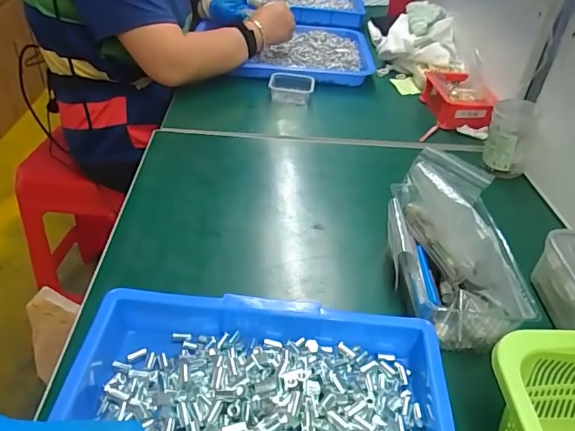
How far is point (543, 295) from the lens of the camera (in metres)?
0.496

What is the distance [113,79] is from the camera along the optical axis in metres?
0.901

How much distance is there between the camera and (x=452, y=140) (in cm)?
77.8

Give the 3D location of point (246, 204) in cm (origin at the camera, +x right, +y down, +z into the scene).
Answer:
(-5.2, -1.3, 58.7)

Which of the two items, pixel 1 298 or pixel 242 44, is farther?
pixel 1 298

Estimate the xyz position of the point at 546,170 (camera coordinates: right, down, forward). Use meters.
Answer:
(0.379, -0.066, 0.660)

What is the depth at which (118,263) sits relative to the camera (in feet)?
1.602

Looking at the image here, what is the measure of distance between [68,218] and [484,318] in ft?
4.044

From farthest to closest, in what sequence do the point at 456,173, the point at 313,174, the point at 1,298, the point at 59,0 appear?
the point at 1,298, the point at 59,0, the point at 313,174, the point at 456,173

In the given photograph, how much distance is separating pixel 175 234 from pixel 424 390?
31.5 cm

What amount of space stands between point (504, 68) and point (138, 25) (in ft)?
2.487

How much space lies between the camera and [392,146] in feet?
2.397

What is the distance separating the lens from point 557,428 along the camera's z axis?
368 mm

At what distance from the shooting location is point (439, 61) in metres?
0.931

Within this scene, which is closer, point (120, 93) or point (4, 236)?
point (120, 93)

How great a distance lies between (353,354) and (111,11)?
2.320ft

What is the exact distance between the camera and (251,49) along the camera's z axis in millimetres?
905

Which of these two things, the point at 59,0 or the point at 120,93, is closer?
the point at 59,0

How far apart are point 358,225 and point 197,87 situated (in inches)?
17.14

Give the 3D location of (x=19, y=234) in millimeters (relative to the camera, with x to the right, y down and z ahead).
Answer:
(-955, 70, 1637)

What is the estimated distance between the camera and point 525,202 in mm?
716

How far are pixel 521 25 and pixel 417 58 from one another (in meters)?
0.208

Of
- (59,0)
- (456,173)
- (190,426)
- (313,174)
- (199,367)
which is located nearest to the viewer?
(190,426)
